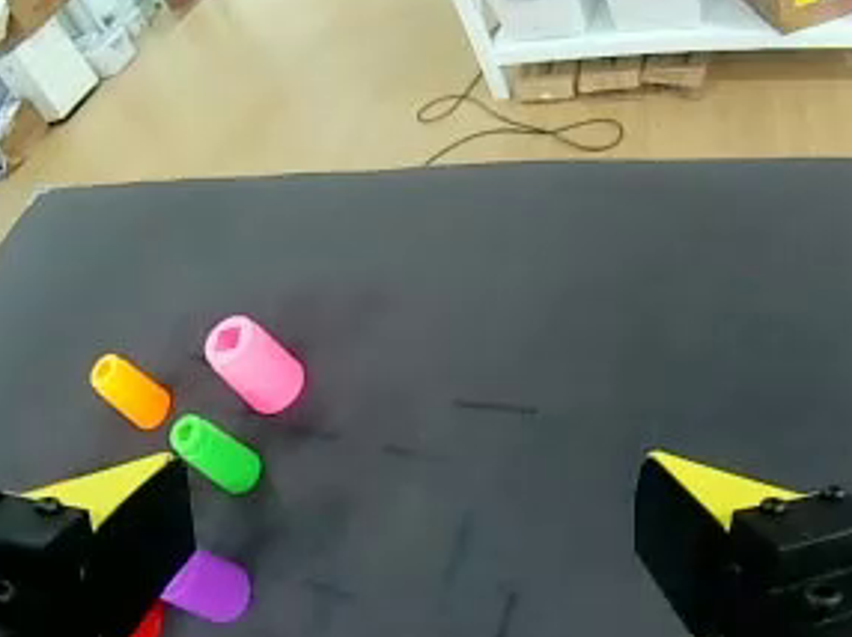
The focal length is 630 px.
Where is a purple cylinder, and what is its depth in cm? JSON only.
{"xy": [213, 584], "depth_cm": 26.3}
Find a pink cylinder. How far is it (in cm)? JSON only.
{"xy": [239, 346], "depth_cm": 33.8}
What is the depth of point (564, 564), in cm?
24.7
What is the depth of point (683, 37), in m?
1.36
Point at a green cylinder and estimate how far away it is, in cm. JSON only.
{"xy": [218, 456], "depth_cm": 31.6}
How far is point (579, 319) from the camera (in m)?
0.33
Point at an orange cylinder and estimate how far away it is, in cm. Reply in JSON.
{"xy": [120, 382], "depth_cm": 37.1}
